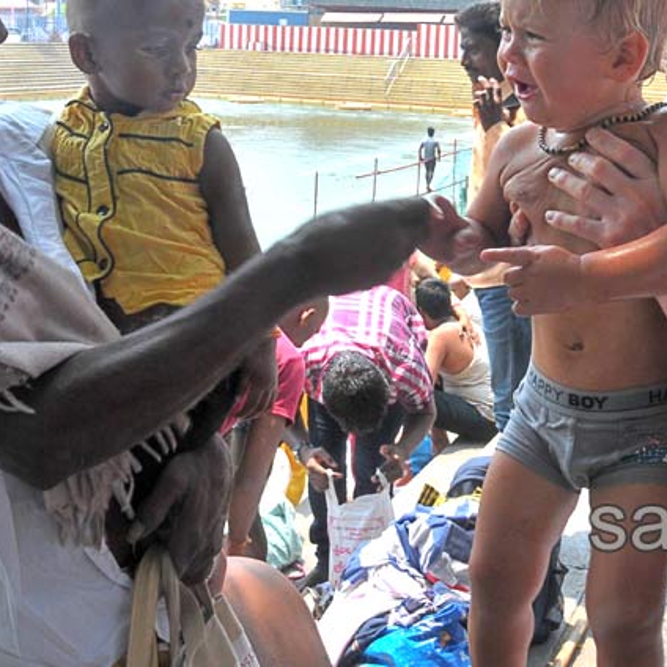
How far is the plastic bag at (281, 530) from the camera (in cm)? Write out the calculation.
Edges: (277, 501), (287, 570)
Real size ≈ 27.4 cm
Apparent size = sqrt((287 - 277)^2 + (570 - 501)^2) = 70 px
Focal length ≈ 1090 px
Depth = focal length * real size / apparent size = 1090 * 27.4 / 70 = 426.7 cm
